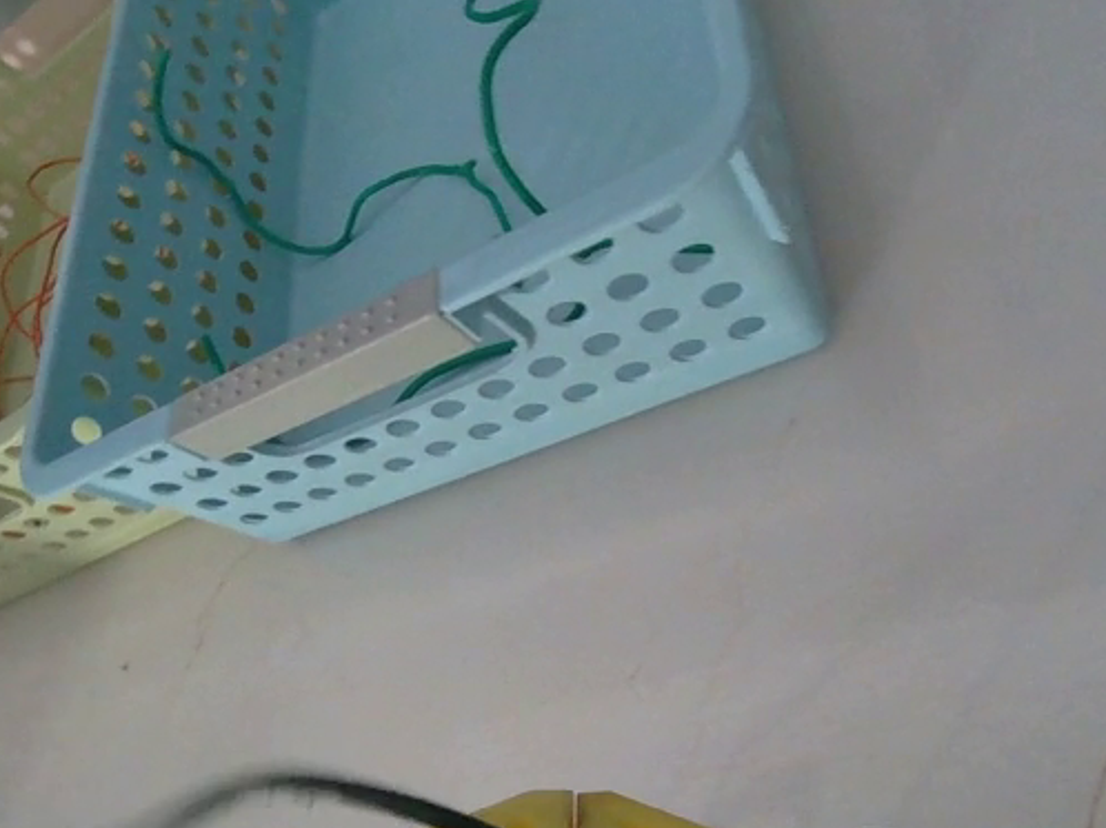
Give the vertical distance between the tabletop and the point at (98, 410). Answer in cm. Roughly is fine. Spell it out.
Seven centimetres
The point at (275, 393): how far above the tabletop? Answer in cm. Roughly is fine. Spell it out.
Eight centimetres
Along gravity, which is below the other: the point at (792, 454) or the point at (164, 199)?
The point at (792, 454)
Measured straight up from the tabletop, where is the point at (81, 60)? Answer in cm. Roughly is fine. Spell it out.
Four centimetres
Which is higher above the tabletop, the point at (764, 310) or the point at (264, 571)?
The point at (764, 310)
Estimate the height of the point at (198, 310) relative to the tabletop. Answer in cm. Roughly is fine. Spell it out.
Four centimetres
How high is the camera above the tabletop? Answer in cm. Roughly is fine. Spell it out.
Nineteen centimetres
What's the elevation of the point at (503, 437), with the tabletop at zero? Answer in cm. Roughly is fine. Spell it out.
Two centimetres
